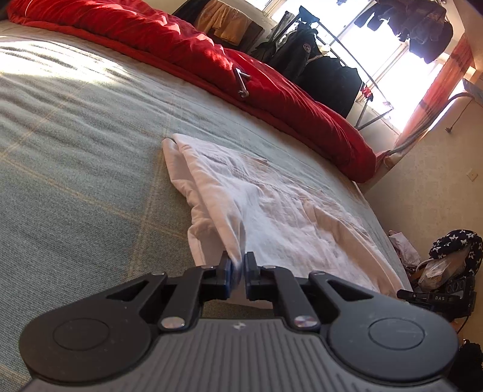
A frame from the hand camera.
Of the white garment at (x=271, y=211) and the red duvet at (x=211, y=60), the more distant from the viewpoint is the red duvet.
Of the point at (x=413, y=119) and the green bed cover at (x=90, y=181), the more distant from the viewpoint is the point at (x=413, y=119).
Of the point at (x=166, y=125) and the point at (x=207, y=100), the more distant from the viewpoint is the point at (x=207, y=100).
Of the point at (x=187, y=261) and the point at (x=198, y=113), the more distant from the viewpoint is the point at (x=198, y=113).
